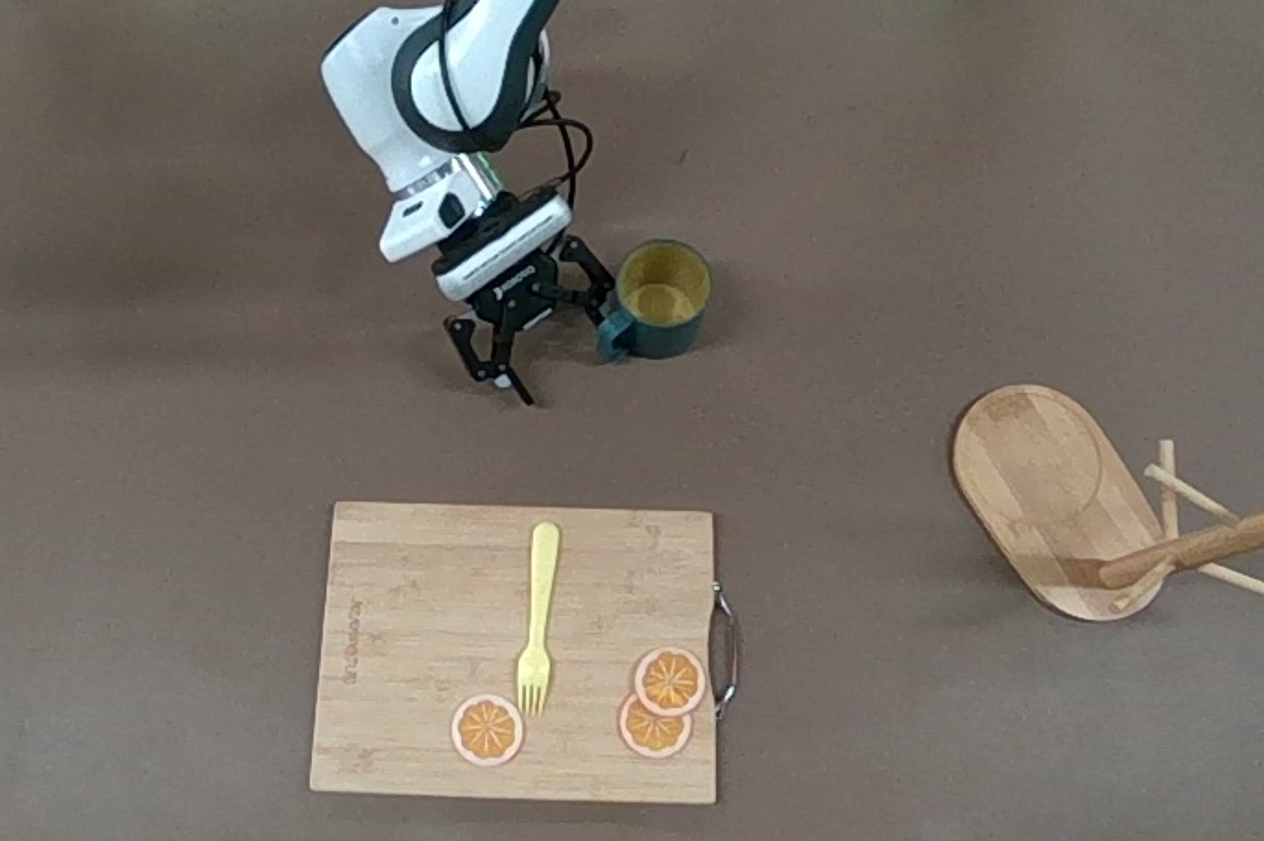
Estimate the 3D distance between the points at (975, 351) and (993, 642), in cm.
26.1
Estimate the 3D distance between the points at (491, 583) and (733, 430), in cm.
25.7
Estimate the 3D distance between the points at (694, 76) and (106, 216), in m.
0.60
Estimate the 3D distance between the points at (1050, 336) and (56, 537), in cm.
91.7
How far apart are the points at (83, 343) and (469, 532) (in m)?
0.41
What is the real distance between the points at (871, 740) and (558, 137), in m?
0.62
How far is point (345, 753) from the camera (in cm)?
98.9
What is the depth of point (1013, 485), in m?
1.06
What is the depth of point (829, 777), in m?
0.99
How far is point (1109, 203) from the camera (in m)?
1.17
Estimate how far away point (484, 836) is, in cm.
97.6
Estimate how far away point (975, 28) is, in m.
1.24
